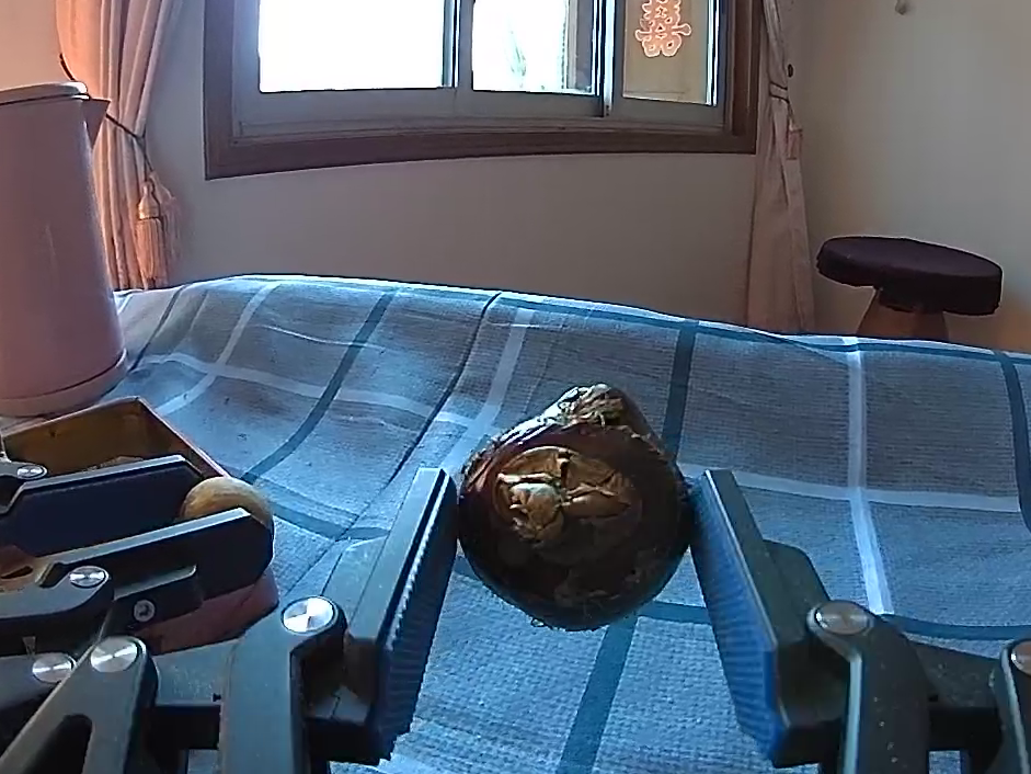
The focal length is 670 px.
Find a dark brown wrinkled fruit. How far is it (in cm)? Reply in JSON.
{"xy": [575, 514], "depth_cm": 10.7}
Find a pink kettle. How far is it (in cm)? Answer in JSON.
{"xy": [34, 306], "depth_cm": 36.3}
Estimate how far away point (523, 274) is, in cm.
169.3
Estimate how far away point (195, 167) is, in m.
1.06
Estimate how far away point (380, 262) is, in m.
1.39
